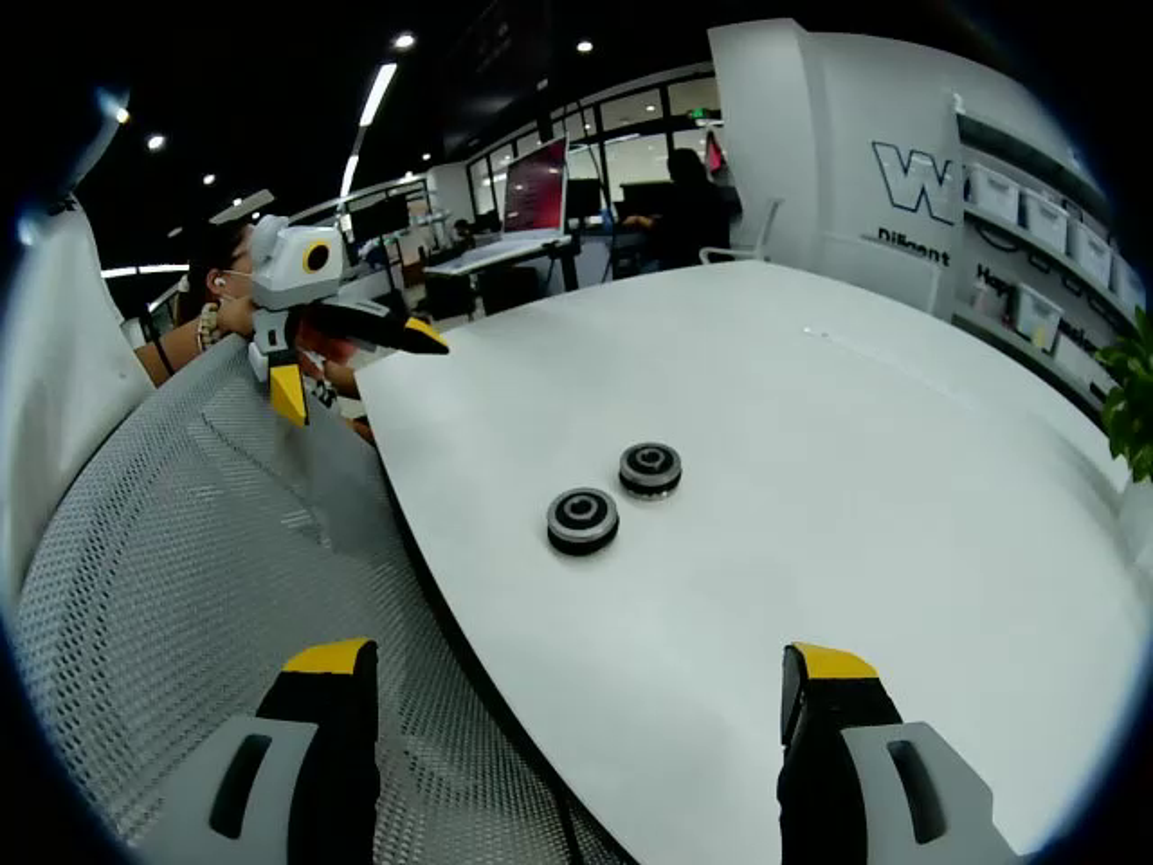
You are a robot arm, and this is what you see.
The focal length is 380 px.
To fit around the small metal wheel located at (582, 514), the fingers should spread 4.1 cm.
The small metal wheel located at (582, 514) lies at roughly 22.1 cm from the camera.
